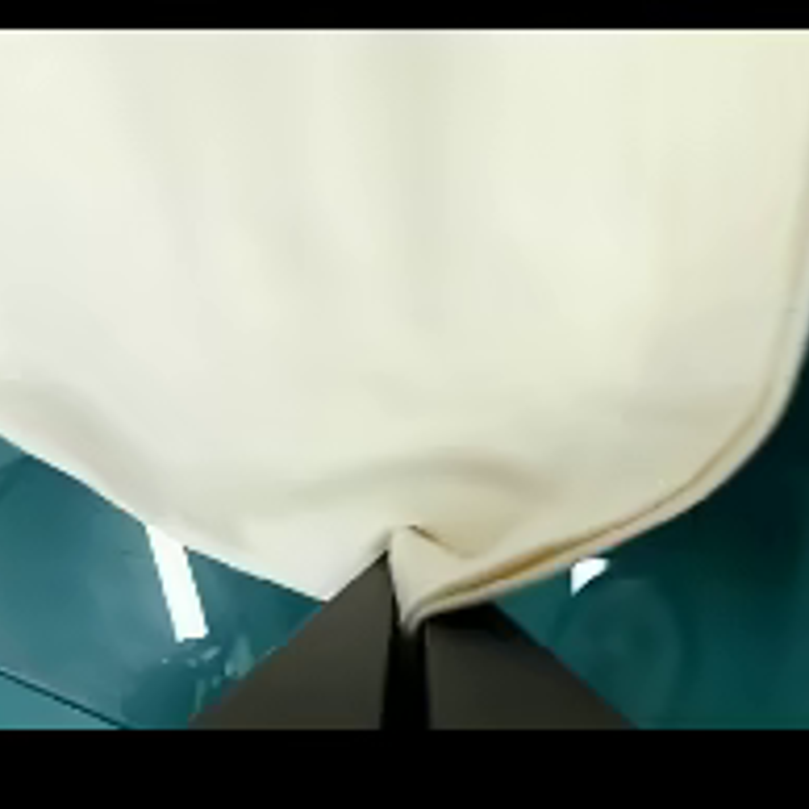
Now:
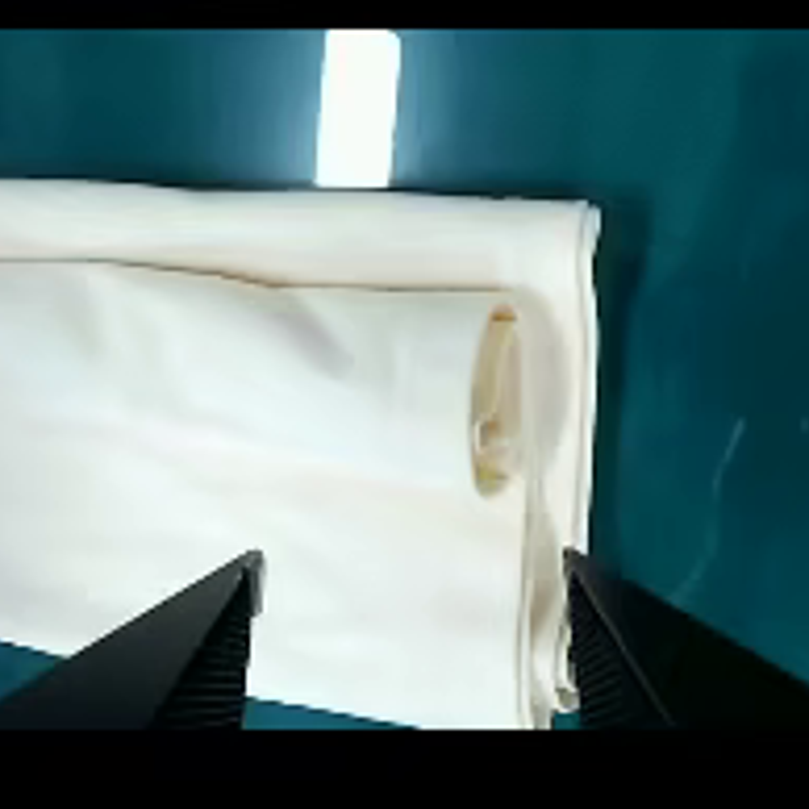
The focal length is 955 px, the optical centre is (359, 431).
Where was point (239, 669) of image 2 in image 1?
on the gripper
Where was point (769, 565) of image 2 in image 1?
out of view
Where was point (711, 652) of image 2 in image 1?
on the gripper
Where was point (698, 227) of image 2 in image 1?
out of view
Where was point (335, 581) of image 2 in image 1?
out of view
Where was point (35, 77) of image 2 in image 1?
out of view
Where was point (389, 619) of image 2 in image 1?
out of view
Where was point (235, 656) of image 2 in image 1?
on the gripper
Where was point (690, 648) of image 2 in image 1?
on the gripper
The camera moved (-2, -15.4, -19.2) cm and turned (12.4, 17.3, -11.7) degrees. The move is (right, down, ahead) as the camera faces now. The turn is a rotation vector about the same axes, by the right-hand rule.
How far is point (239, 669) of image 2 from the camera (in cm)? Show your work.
Same point in image 1: it moves with the camera, so can't triangulate
Estimated depth ≈ 15.1 cm
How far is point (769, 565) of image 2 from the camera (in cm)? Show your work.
Same point in image 1: out of view, so can't triangulate
Estimated depth ≈ 26.2 cm
